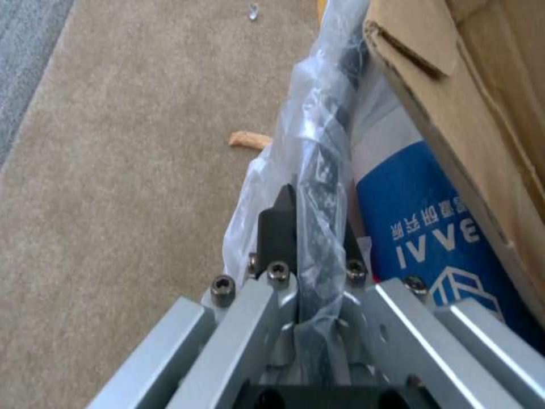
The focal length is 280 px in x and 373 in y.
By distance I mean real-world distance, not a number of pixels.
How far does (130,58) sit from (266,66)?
0.28m

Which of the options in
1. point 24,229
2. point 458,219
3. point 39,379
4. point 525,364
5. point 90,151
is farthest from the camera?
point 90,151

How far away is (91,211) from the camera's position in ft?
1.37

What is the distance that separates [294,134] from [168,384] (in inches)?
3.46

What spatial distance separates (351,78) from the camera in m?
0.12

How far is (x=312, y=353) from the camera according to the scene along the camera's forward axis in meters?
0.10

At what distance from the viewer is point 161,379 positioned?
0.07 meters

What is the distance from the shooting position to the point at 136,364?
0.07 metres

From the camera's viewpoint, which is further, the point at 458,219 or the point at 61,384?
the point at 61,384

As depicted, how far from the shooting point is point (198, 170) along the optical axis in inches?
18.42

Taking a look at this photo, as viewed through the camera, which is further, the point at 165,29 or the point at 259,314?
the point at 165,29

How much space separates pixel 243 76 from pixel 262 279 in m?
0.52

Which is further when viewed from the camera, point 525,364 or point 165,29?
point 165,29

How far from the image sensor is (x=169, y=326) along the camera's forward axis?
7.6cm

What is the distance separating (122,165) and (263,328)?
45.1 cm

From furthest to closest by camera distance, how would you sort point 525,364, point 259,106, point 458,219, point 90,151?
point 259,106, point 90,151, point 458,219, point 525,364

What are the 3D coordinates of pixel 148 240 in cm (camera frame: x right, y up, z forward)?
(-18.6, -3.9, 41.1)

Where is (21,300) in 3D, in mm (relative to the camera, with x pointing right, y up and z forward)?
(-332, -94, 359)

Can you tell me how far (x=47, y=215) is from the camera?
405 mm

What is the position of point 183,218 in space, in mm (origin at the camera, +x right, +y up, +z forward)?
(-139, -16, 431)

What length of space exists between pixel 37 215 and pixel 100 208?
8.7 cm

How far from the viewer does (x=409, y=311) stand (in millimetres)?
79

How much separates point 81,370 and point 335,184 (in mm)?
383
